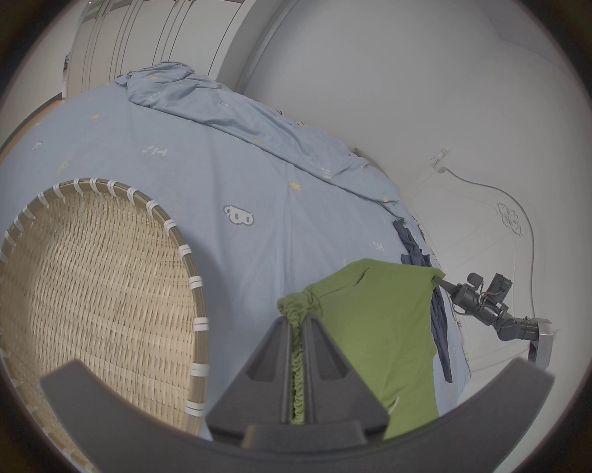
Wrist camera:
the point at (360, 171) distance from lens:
0.62 meters.
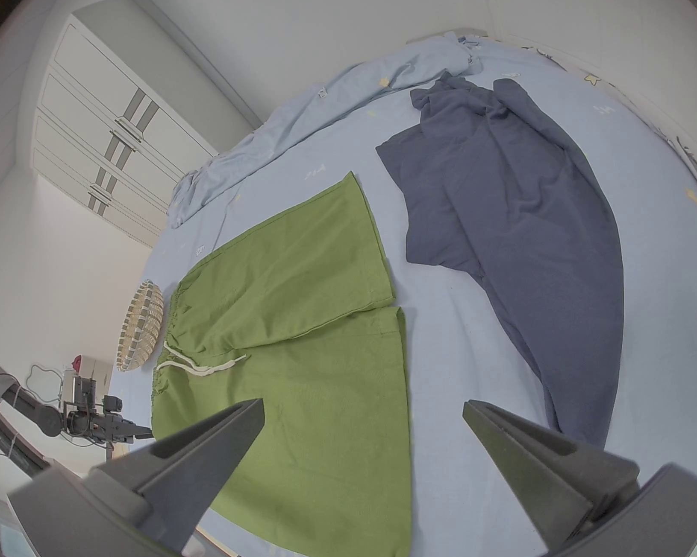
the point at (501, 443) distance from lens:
0.05 meters.
